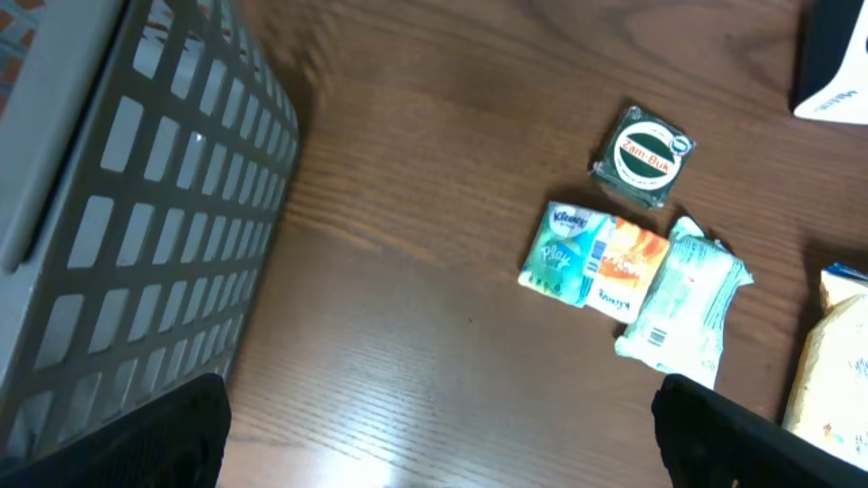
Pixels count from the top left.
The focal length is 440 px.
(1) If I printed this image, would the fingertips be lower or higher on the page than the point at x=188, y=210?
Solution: In the image, the fingertips appear lower than the point at x=188, y=210.
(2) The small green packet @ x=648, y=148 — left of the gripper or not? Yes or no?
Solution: No
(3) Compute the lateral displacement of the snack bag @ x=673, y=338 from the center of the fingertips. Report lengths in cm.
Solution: About 18.7 cm right.
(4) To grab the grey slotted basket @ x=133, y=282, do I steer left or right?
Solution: Left, that's it.
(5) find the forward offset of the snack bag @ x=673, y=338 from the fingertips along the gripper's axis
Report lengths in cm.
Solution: Still 20.9 cm.
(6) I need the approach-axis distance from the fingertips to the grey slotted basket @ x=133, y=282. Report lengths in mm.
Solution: Still 93 mm.
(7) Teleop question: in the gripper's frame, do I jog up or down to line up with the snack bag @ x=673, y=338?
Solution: Move down.
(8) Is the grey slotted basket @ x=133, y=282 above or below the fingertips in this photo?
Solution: The grey slotted basket @ x=133, y=282 appears above the fingertips in the photo.
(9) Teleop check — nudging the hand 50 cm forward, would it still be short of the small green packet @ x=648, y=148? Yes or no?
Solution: No
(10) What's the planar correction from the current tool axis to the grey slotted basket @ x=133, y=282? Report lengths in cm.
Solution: Move 13.2 cm left and 2.7 cm down.
